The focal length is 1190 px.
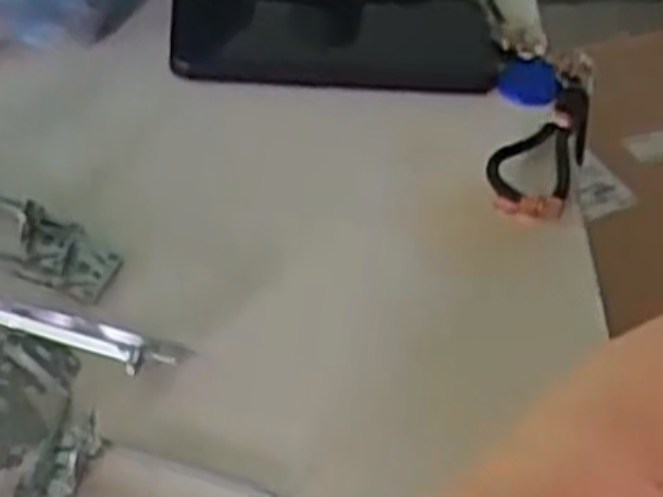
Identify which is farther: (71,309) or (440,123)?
(440,123)

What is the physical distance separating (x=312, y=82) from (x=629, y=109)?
588 millimetres

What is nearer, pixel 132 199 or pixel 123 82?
pixel 132 199

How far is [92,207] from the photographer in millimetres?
515

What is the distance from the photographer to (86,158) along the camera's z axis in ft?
1.741

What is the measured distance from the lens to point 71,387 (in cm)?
44.7

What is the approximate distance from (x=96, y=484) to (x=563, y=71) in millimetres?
331

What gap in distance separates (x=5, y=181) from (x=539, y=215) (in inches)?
9.42

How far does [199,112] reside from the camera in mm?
579

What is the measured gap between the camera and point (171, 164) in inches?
21.77

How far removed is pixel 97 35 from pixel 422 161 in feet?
0.579

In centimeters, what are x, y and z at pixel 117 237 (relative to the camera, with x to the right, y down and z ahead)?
(-9.3, -0.5, 51.1)

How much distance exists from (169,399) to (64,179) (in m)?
0.124

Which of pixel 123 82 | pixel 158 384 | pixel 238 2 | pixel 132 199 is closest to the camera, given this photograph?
pixel 158 384

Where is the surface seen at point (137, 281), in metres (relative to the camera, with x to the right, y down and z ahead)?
(-0.083, 0.014, 0.503)

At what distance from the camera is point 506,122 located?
590 mm

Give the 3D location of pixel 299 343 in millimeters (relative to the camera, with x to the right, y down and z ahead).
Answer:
(-14, 40, 499)

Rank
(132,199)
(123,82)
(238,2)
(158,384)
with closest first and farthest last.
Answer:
1. (158,384)
2. (132,199)
3. (123,82)
4. (238,2)

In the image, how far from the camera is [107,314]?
0.482 meters

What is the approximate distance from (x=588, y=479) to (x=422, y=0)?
37.9cm

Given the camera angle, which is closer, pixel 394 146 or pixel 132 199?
pixel 132 199

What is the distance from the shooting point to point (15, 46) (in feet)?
1.910

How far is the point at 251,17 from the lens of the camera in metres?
0.683
